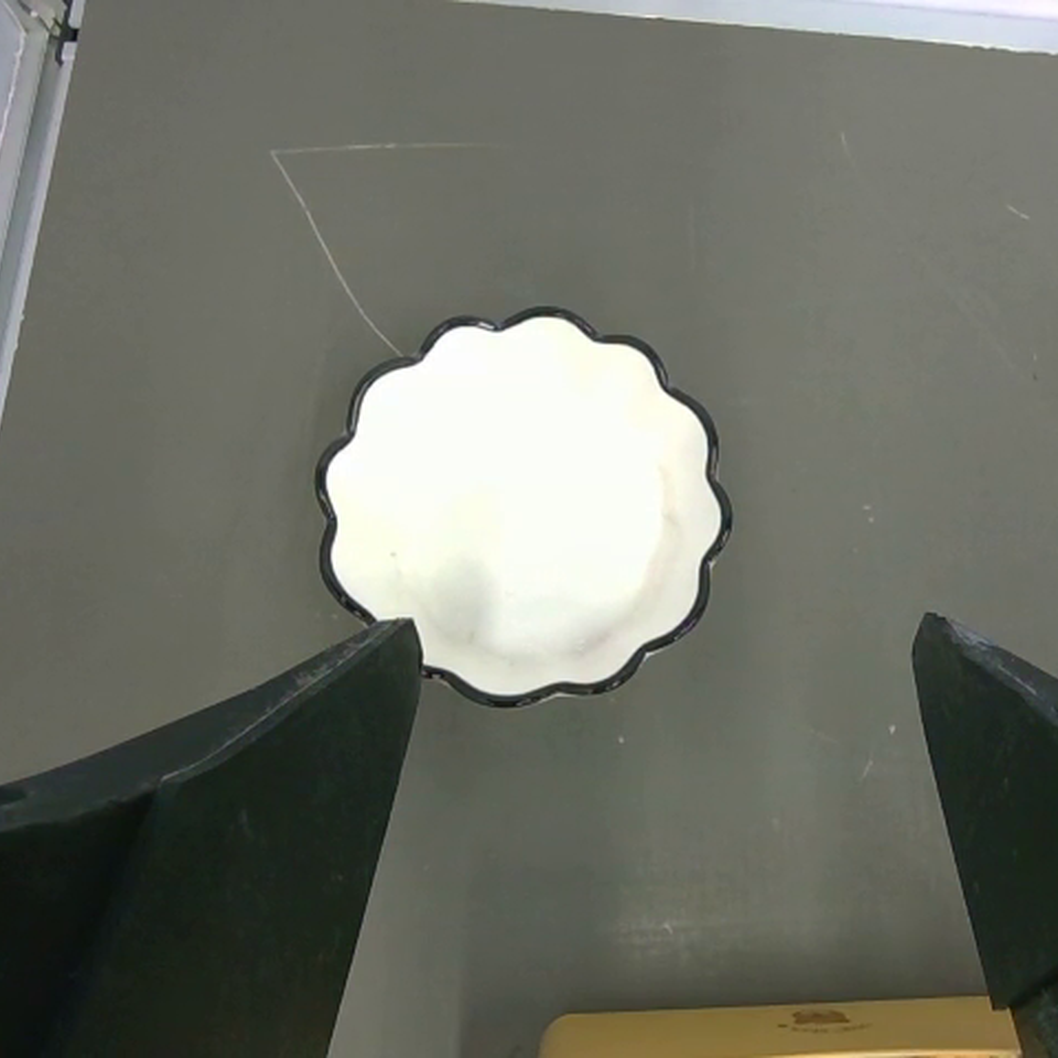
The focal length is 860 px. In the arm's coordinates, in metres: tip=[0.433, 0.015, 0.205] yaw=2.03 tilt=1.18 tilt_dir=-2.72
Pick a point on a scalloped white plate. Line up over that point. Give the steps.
Scalloped white plate: at (525, 530)
Where the gripper would land: (619, 727)
Gap right in the image ≈ -0.038 m
Gap up in the image ≈ 0.070 m
Image right, in the arm's axes = (cos(yaw), sin(yaw)) = (cos(2.03), sin(2.03)) = (-0.443, 0.896)
Image up, in the arm's axes = (-sin(yaw), cos(yaw)) = (-0.896, -0.443)
Move = gap right × image right + gap up × image up = -0.038 × (-0.443, 0.896) + 0.070 × (-0.896, -0.443) = (-0.046, -0.065) m
Target = tip + move = (0.433, 0.015) + (-0.046, -0.065) = (0.387, -0.050) m
Distance to move = √((-0.046)² + (-0.065)²) = 0.080 m
Already lined up (within 0.02 m)? 0.080 ≥ 0.02, so no
